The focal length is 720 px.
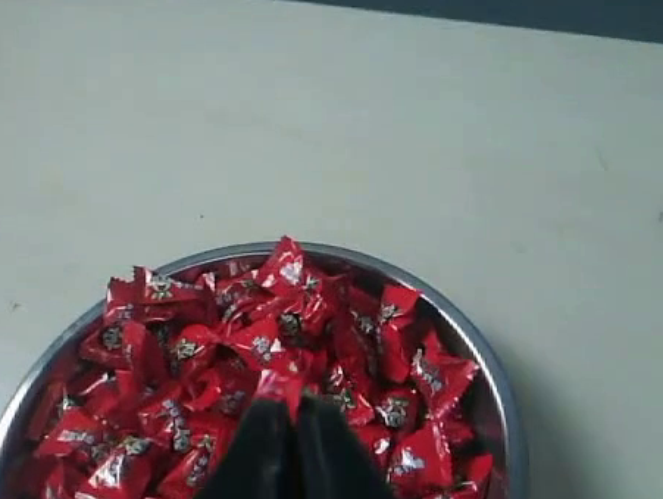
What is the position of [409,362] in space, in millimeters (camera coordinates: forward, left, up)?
(338, -36, -53)

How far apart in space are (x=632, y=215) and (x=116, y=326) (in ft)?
0.964

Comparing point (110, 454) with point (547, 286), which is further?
point (547, 286)

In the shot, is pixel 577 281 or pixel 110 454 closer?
pixel 110 454

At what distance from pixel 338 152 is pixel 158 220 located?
0.130m

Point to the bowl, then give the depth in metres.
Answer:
(497, 376), 0.319 metres

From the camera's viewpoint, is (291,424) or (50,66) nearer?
(291,424)

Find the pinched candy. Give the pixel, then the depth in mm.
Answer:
[287,380], 331 mm

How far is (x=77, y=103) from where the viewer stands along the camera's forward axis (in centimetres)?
56.9

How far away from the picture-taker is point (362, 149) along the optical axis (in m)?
0.494

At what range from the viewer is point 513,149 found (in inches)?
18.81

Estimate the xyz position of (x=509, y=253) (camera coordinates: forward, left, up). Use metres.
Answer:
(0.417, -0.101, -0.003)

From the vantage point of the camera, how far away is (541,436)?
13.38 inches

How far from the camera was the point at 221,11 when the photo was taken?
0.650 m

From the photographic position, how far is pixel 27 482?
318mm

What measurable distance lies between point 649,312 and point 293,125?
0.264m

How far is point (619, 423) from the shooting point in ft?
1.118

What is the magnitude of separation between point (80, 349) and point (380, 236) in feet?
0.601

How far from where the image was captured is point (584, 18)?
0.823m
